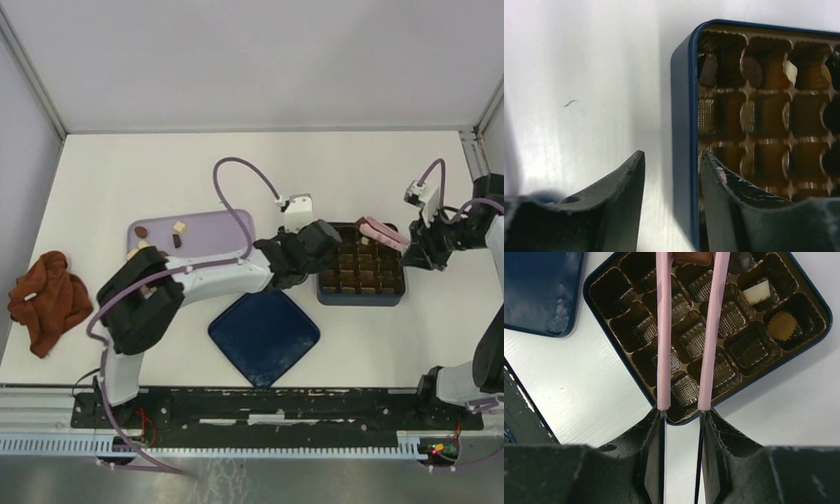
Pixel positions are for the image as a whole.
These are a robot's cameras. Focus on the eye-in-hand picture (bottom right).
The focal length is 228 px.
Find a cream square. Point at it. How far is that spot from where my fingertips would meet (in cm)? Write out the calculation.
Where the fingertips would meet: pixel (683, 404), depth ≈ 15.0 cm
Cream square: pixel (756, 292), depth ≈ 23.1 cm
Ahead = object depth - fingertip depth = 23.1 - 15.0 = 8.1 cm
Right of the fingertips ≈ 7.4 cm
Down from the fingertips ≈ -10.5 cm
Straight-line distance = √(ahead² + right² + down²) = √(8.1² + 7.4² + (-10.5)²) = 15.2 cm
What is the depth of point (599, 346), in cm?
30.1
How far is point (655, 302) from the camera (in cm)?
24.5
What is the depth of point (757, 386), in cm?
26.6
